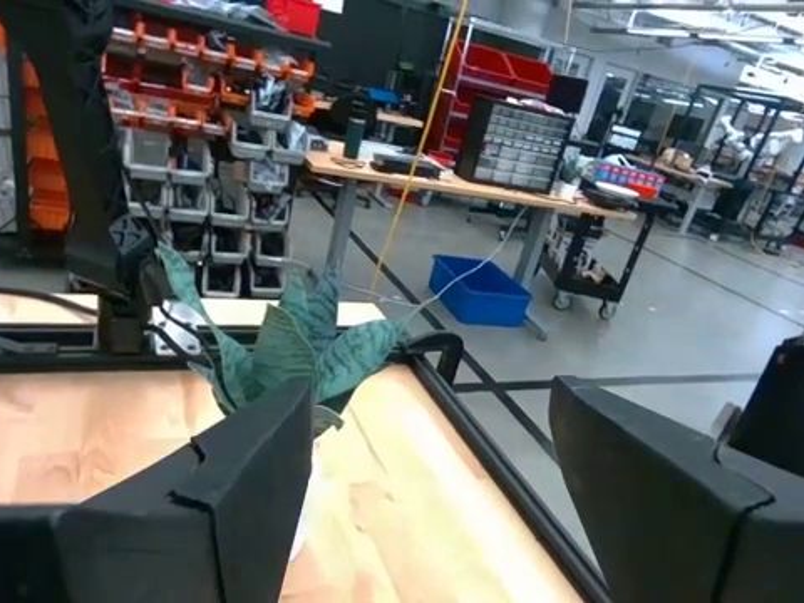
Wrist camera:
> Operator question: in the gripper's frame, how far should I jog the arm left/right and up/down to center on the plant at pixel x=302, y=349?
Left: 5.8 centimetres and down: 8.8 centimetres
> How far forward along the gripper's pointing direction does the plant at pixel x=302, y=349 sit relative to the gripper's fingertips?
About 20.8 centimetres
